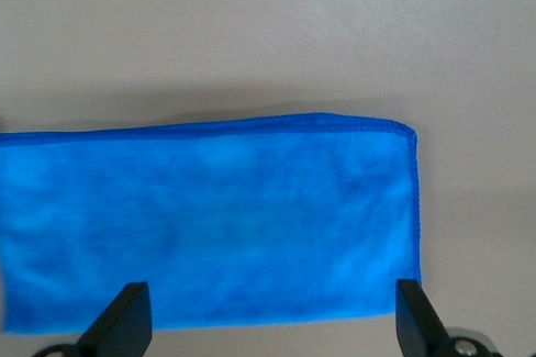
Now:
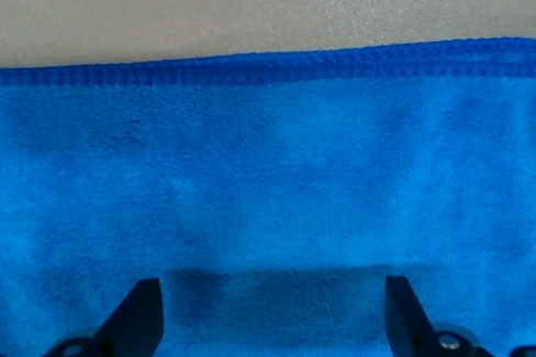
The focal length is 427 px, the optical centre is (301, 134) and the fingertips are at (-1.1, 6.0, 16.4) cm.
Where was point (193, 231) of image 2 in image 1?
[166, 212]
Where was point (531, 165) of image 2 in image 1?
[333, 176]
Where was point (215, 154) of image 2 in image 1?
[175, 172]
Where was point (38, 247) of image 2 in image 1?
[85, 222]
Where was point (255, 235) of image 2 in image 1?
[197, 213]
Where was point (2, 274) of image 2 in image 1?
[66, 236]
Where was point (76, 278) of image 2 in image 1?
[105, 237]
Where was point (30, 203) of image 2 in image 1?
[81, 199]
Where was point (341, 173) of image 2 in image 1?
[238, 181]
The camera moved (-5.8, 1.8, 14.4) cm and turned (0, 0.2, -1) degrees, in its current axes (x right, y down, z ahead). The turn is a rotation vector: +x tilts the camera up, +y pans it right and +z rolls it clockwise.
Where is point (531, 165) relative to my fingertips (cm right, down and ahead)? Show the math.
Match in image 1: (333, 176)
Lens distortion: small
With the camera's turn undone = (333, 176) rotated by (0, -0.2, 1) degrees = (331, 177)
Disparity in x = 331 - 531 = -200 px
Pixels from centre = 331 - 301 = 30 px
Depth = (focal length × move right - pixels from centre × move ahead) / disparity = (427 × (-5.8) - 30 × 14.4) / (-200) = (-2476.6 - 432) / (-200) = -2908.6 / (-200) = 14.5 cm
Right of the camera = (x - centre x) × depth / focal length = (531 - 301) × 14.5 / 427 = 7.8 cm
Down from the camera = (y - centre y) × depth / focal length = (165 - 134) × 14.5 / 427 = 1.1 cm
Offset = (right, down, depth) - fingertips = (7.8, 1.1, 14.5) - (-1.1, 6.0, 16.4) = (8.9, -4.9, -1.9) cm
Between the fingers? no
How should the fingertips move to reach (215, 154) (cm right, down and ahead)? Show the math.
Match in image 1: (175, 172)
Lens distortion: small
With the camera's turn undone = (175, 172) rotated by (0, -0.2, 1) degrees = (173, 170)
Disparity in x = 173 - 215 = -42 px
Pixels from centre = 173 - 301 = -128 px
Depth = (focal length × move right - pixels from centre × move ahead) / disparity = (427 × (-5.8) - (-128) × 14.4) / (-42) = (-2476.6 - (-1843.2)) / (-42) = -633.4 / (-42) = 15.1 cm
Right of the camera = (x - centre x) × depth / focal length = (215 - 301) × 15.1 / 427 = -3.0 cm
Down from the camera = (y - centre y) × depth / focal length = (154 - 134) × 15.1 / 427 = 0.7 cm
Offset = (right, down, depth) - fingertips = (-3.0, 0.7, 15.1) - (-1.1, 6.0, 16.4) = (-1.9, -5.3, -1.3) cm
Between the fingers? no
